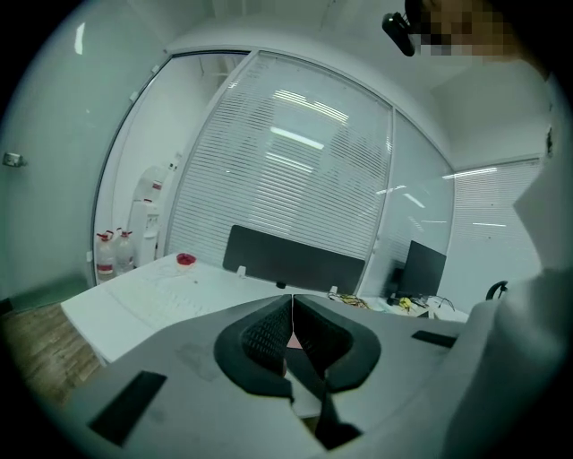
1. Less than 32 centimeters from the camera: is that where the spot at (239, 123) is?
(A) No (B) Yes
A
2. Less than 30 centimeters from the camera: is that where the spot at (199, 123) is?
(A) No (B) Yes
A
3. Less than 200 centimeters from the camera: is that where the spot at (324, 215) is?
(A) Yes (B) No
A
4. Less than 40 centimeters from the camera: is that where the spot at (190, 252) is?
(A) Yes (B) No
B
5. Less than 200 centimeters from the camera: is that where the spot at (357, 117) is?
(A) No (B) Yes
B
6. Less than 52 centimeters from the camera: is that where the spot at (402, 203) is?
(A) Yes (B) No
B
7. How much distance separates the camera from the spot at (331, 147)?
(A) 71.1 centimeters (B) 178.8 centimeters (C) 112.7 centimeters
A
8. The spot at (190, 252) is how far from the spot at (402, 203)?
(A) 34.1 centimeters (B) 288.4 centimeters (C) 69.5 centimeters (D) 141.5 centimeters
D
